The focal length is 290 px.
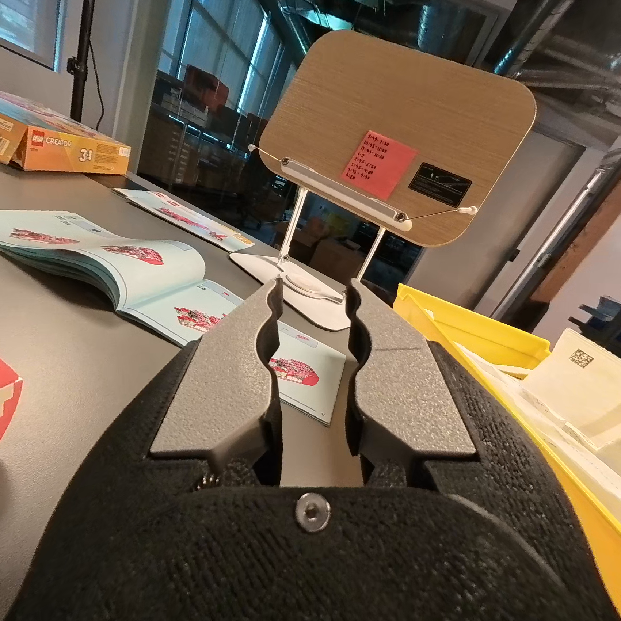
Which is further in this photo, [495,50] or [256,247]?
[495,50]

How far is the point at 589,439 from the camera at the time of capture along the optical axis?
22.4cm

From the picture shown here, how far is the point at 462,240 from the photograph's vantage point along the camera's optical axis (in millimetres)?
3741

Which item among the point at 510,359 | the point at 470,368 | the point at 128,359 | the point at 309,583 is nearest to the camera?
the point at 309,583

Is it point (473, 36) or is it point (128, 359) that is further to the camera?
point (473, 36)

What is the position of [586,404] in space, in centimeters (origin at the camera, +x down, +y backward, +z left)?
(7.1, -22.2, -21.0)

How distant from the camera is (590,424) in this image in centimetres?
22.2

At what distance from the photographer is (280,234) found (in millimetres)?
3202

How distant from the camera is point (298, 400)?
242 millimetres

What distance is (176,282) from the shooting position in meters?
0.305

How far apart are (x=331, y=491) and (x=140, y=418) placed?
0.158 feet

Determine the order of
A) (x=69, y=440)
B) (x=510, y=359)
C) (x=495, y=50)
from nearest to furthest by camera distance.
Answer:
(x=69, y=440) → (x=510, y=359) → (x=495, y=50)

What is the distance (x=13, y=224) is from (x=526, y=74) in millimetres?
3947

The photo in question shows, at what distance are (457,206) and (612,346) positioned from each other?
206.2 centimetres

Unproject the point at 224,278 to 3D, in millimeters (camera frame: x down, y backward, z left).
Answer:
(-43, -396, 115)

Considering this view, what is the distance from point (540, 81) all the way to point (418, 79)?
11.633ft

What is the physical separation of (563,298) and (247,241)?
4.828m

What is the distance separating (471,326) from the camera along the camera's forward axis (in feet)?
1.133

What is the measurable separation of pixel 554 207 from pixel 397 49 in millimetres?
4058

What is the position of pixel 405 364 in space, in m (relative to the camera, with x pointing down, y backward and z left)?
(0.015, -0.085, -0.027)

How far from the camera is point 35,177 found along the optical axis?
418 mm

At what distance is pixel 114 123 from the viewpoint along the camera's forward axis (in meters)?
2.855

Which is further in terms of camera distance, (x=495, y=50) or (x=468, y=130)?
(x=495, y=50)
